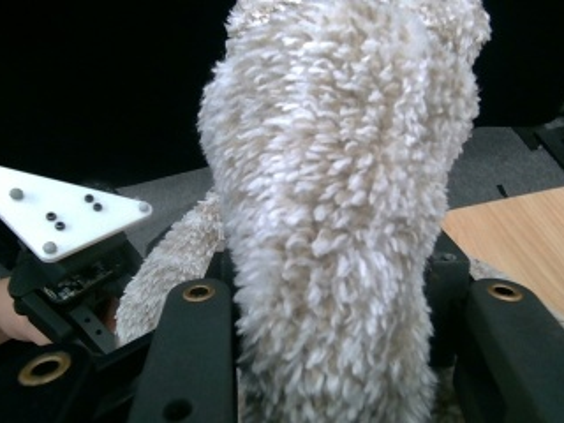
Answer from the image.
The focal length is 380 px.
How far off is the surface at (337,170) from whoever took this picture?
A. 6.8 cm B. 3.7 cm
A
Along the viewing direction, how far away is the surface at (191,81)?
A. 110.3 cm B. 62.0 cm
A
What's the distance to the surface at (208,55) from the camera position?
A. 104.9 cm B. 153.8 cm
A
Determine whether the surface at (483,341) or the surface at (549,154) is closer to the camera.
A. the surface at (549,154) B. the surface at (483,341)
B
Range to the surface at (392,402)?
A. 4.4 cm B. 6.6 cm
B
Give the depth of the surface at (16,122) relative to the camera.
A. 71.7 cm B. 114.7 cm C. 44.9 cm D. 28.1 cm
B
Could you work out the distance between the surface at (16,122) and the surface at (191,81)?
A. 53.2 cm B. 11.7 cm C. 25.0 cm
A
